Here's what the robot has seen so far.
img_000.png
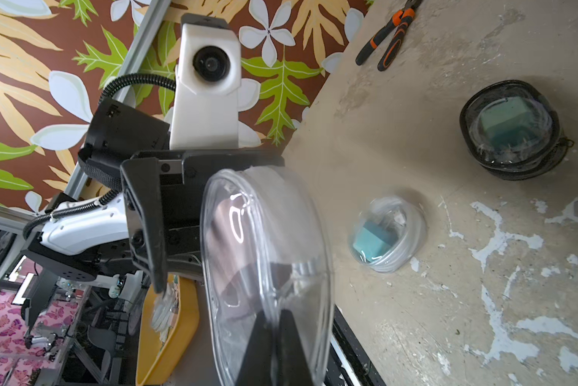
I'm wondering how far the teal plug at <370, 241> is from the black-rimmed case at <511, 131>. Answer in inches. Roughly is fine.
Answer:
8
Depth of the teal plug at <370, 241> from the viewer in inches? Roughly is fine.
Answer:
14
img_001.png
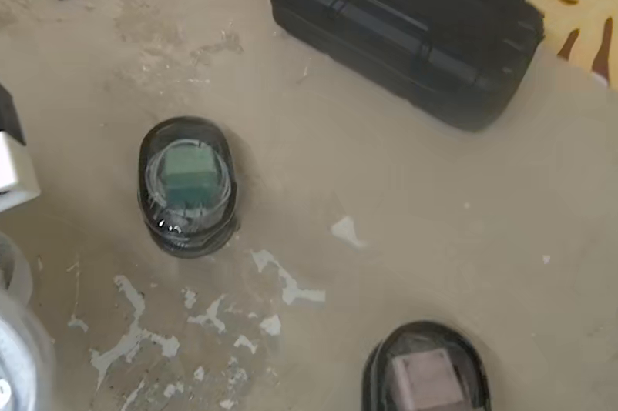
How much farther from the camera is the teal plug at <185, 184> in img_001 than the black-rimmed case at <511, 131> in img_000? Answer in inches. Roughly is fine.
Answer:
5
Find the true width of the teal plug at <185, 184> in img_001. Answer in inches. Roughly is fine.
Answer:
2
